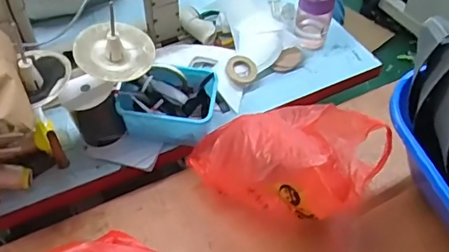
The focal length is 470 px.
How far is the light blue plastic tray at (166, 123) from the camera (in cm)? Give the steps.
Endpoints: (115, 105), (215, 105)
Physical span ≈ 18.2 cm
Span in pixels = 215 - 115 = 100 px
Distance from the camera = focal length * physical span / span in pixels = 470 * 18.2 / 100 = 85.5 cm
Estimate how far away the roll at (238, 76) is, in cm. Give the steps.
Endpoints: (225, 70), (257, 70)
Physical span ≈ 6.7 cm
Span in pixels = 257 - 225 = 32 px
Distance from the camera = focal length * physical span / span in pixels = 470 * 6.7 / 32 = 98.4 cm
